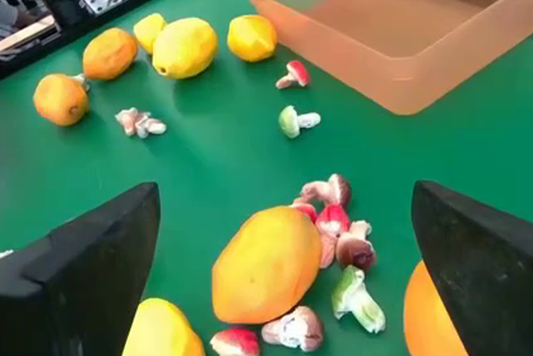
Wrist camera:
1. If the orange oval fruit at 432,337 tows the yellow-orange oval fruit at 265,267 behind it, which way is the pair heading in the image, right or left?
right
2. From the camera's spot, on which side of the yellow-orange oval fruit at 265,267 should I tell someone to look for the orange oval fruit at 432,337, right or left?
right
